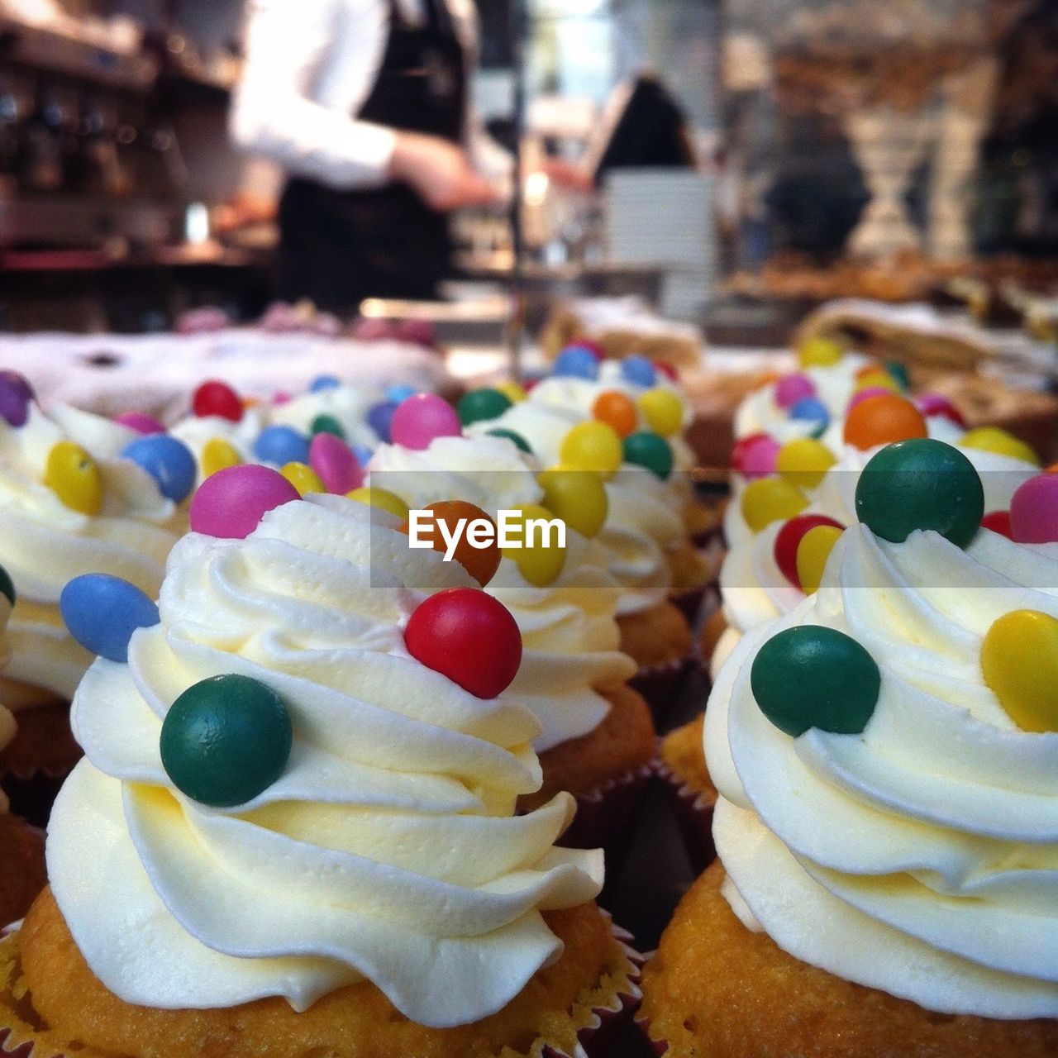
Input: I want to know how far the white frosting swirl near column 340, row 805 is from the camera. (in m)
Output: 0.201
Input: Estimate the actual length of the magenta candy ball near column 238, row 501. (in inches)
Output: 0.5
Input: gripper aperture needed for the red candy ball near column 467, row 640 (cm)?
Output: 1.4
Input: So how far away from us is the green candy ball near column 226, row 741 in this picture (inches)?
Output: 7.6
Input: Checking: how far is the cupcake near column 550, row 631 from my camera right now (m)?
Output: 0.265
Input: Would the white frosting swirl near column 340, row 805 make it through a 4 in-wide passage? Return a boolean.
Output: True
